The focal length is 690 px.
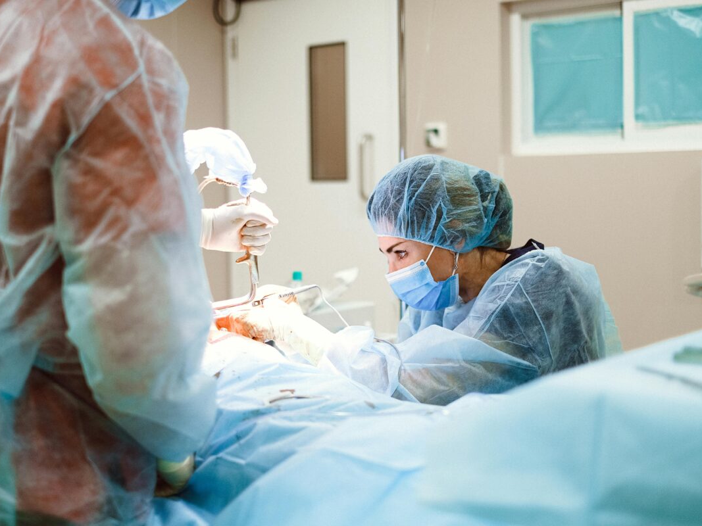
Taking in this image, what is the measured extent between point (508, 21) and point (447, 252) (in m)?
1.86

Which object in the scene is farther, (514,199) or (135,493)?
(514,199)

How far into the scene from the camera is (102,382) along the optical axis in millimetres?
788

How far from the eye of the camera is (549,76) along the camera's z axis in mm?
3210

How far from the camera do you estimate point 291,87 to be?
3724 mm

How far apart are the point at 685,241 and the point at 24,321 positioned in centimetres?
275

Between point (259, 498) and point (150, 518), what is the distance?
0.19m

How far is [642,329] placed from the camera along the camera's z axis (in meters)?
3.01

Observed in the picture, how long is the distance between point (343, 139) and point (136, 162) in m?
2.89

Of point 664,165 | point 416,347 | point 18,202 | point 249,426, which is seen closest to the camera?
point 18,202

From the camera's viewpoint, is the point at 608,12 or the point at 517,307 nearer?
the point at 517,307

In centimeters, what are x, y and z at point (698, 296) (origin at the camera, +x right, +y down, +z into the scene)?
(74, 7, 149)

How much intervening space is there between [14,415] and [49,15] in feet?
1.63

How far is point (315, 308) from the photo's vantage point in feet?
8.02

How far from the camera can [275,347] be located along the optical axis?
1.75 metres

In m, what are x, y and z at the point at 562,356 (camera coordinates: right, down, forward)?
(0.50, 0.22, 1.64)

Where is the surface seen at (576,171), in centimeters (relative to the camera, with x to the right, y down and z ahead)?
(100, -41, 307)

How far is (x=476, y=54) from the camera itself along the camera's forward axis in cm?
321

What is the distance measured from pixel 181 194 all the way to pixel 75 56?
0.20 meters

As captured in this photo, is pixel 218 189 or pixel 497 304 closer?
pixel 497 304

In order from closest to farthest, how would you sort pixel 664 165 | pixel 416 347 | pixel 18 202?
pixel 18 202, pixel 416 347, pixel 664 165

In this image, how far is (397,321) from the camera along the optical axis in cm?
353

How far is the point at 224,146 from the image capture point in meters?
1.58
